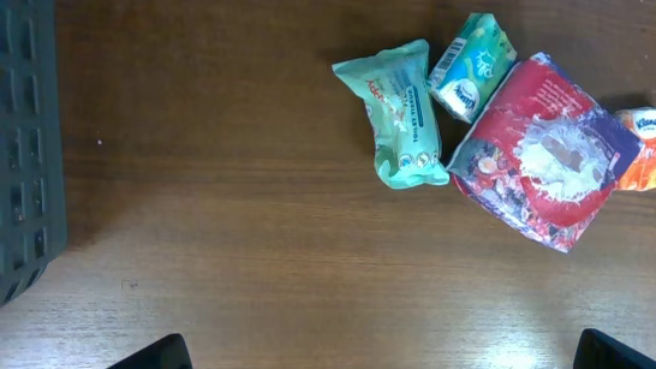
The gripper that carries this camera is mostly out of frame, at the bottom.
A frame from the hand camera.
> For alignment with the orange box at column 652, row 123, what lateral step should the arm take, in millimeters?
254 millimeters right
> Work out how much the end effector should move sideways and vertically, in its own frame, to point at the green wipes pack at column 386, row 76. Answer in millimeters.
1 millimeter right / 36 millimeters up
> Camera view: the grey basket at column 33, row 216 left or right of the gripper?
Left
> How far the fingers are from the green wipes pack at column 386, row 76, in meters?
~0.261 meters
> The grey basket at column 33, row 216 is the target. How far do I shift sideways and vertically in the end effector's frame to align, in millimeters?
258 millimeters left; 53 millimeters down
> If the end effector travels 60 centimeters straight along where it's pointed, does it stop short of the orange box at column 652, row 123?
No
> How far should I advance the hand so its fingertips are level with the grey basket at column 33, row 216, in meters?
~0.183 meters
